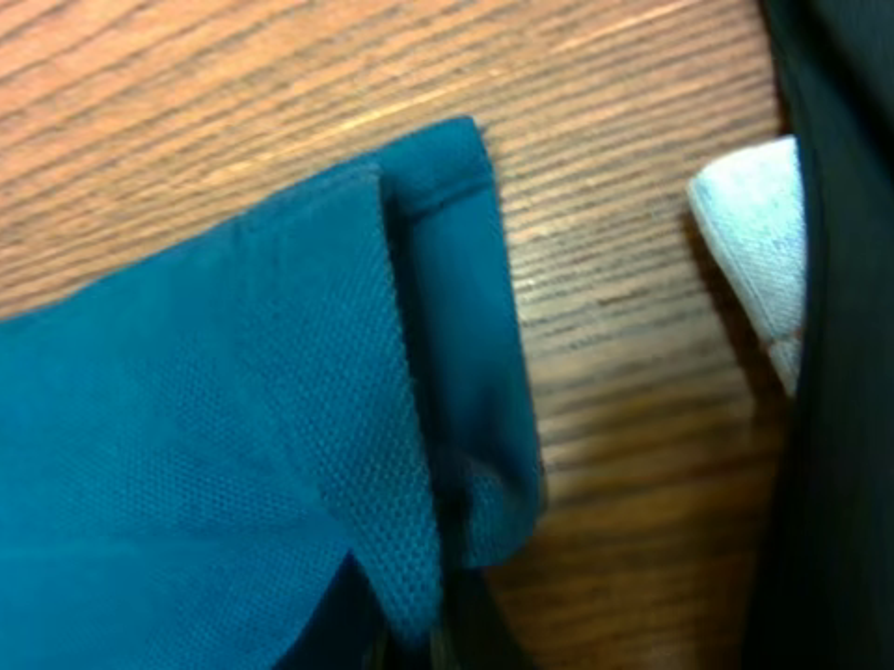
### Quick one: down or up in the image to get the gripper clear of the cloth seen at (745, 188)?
down

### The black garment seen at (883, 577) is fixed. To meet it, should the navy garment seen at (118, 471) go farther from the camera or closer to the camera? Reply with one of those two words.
closer

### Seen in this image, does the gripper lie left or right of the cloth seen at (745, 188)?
left

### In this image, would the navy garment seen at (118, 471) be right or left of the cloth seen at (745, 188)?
left

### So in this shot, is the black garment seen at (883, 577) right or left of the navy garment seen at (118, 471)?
right

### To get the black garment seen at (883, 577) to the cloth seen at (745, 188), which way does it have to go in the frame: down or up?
up

